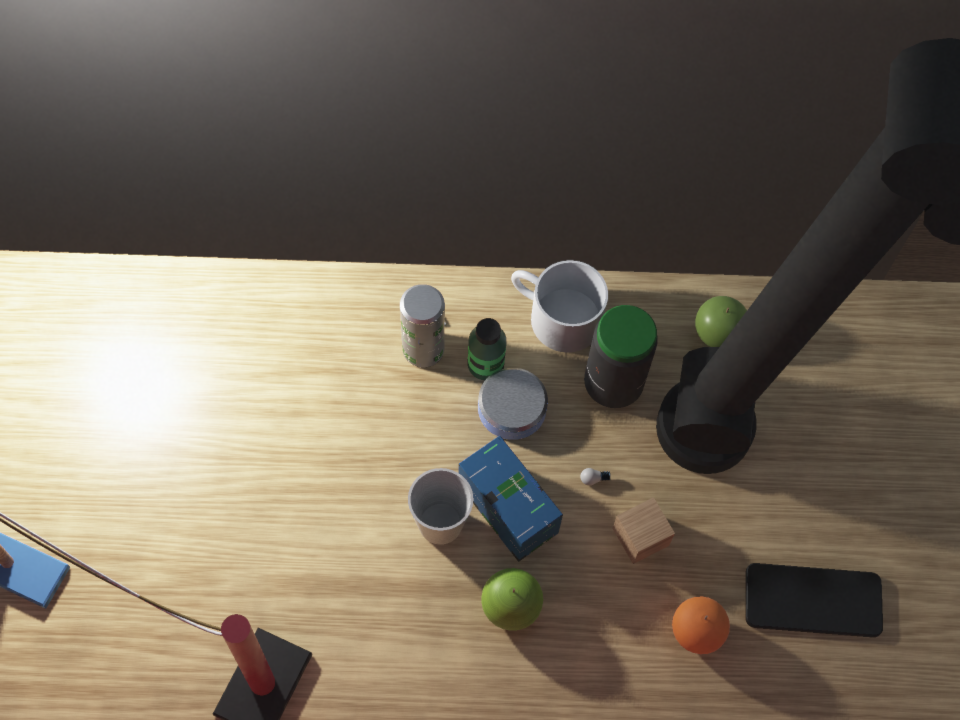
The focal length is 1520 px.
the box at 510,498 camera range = 5.8 feet
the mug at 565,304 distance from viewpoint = 6.4 feet
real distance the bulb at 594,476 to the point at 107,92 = 2.9 feet
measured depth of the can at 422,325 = 5.9 feet
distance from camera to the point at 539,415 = 6.0 feet
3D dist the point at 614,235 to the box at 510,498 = 2.6 feet
